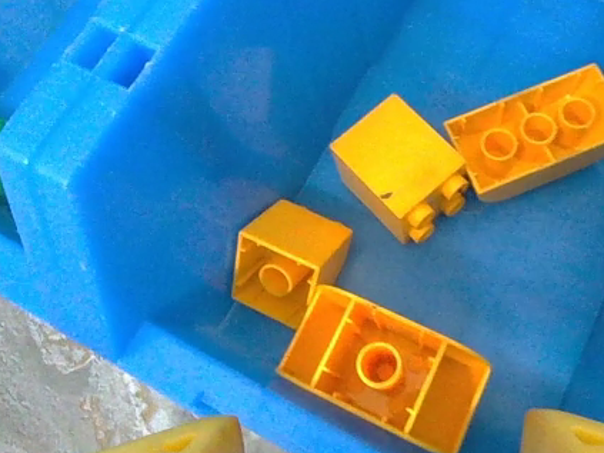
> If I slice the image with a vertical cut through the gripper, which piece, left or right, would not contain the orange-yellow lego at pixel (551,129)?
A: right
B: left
B: left
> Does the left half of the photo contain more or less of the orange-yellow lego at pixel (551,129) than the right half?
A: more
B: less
B: less
